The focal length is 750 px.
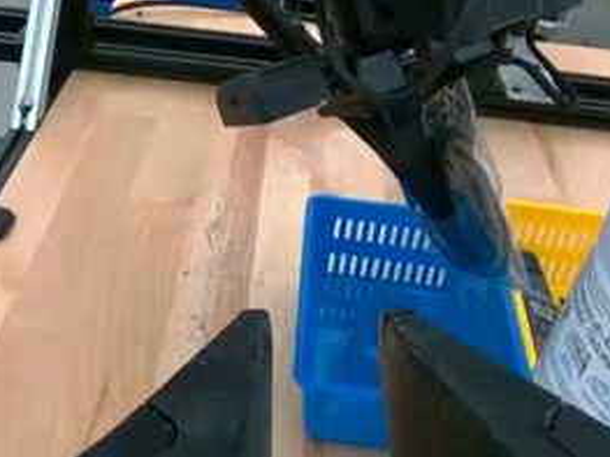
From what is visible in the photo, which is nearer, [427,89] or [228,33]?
[427,89]

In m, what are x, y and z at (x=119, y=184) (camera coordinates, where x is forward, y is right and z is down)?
(0.533, -0.134, -0.032)

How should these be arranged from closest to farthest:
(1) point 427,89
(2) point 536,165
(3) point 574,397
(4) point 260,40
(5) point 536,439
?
(5) point 536,439, (3) point 574,397, (1) point 427,89, (2) point 536,165, (4) point 260,40

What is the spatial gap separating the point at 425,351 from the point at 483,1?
0.238 meters

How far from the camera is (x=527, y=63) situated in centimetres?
64.4

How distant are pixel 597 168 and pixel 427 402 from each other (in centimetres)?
60.2

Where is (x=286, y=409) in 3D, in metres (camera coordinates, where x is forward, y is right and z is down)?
(0.399, -0.011, 0.095)

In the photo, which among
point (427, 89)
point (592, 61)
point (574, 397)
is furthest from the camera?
point (592, 61)

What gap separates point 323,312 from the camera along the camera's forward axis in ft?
1.514

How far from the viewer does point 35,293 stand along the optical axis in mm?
440

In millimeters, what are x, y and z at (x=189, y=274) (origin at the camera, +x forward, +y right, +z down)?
(471, -74, 29)

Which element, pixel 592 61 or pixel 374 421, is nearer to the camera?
pixel 374 421

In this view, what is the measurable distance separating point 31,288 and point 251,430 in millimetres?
403

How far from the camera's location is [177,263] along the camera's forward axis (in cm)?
47.7

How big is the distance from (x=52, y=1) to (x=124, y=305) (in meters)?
0.289

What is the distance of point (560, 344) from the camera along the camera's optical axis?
0.259 metres

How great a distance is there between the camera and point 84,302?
17.26 inches

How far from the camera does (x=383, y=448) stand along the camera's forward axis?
15.18 inches

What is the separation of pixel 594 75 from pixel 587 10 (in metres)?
2.560

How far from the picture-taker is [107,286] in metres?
0.452

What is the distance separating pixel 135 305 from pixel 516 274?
220mm

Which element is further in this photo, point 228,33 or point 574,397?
point 228,33

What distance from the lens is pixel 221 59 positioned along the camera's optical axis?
0.671 m
